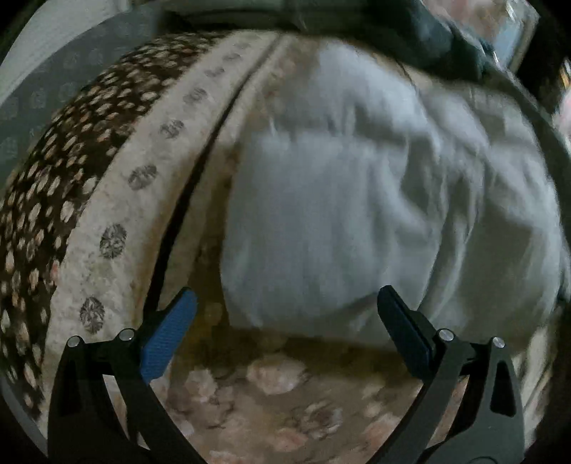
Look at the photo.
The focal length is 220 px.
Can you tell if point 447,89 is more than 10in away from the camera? Yep.
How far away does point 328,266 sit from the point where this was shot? Around 4.6in.
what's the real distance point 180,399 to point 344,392 The distance is about 5.5in.
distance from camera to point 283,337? I'd say 6.4in.
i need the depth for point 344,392 Estimated at 5.6in.
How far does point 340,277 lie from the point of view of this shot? Estimated at 4.6in.
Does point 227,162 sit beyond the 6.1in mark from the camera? Yep.
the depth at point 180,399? The camera is 5.1in from point 180,399.
